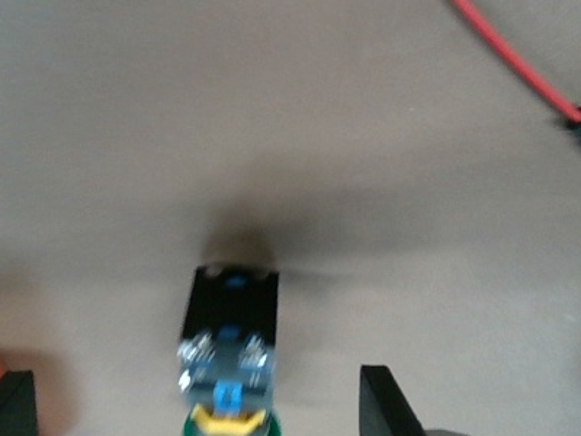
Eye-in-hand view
How far away along the pointing direction is the green-capped button at 231,374 from the gripper fingertips? Give it in centimetres.
0.9 centimetres
Is the closest approach of the TCP's axis to the green-capped button at 231,374 within 2 centimetres?
A: Yes
B: No
A
